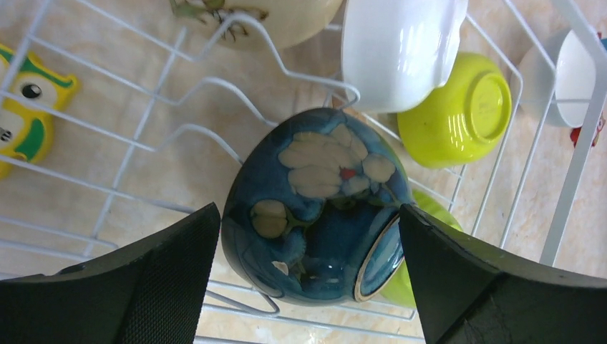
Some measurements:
Prompt: With the camera held level facing south, which way from centre lies the white bowl at x=401, y=34, west or east?
Response: west

Prompt: Does the right side of the frame lie nearer to the white bowl at x=401, y=34 than the left side does?
Response: yes

